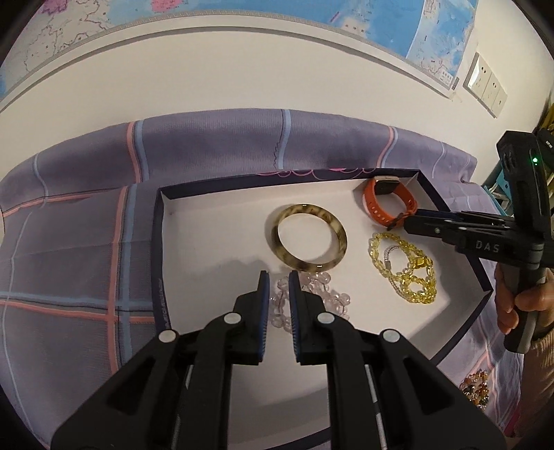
> Range to the spot at pixel [379, 232] in metres?
0.192
> dist the spot at pixel [340, 45] to the spot at pixel [106, 129] in metres?
0.277
> Who's farther from the camera here, the spot at pixel [417, 222] or the spot at pixel [373, 311]?
spot at pixel [417, 222]
> Who's closer to the camera, the spot at pixel [429, 170] or the spot at pixel [230, 274]?
spot at pixel [230, 274]
> what is distance of the spot at pixel [340, 45] to the camera
In metres, please.
0.167
